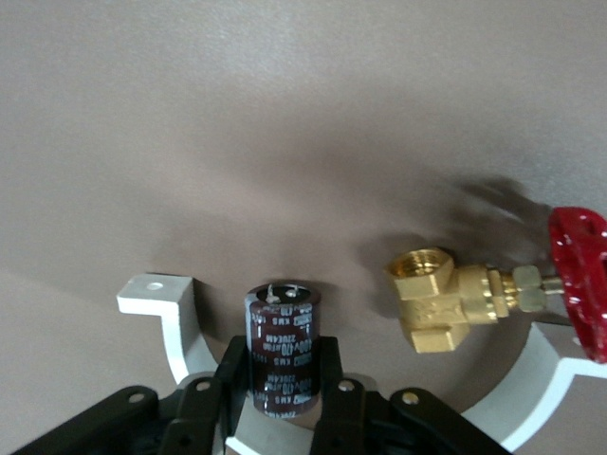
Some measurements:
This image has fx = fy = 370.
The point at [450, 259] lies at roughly 13.7 centimetres from the camera.
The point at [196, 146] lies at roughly 15.0 centimetres from the camera.
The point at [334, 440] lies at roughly 8.6 centimetres from the camera.
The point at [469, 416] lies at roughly 17.0 centimetres from the camera.
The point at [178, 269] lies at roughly 16.9 centimetres from the camera.
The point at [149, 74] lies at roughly 14.3 centimetres from the camera.
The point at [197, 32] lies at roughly 13.6 centimetres from the camera.
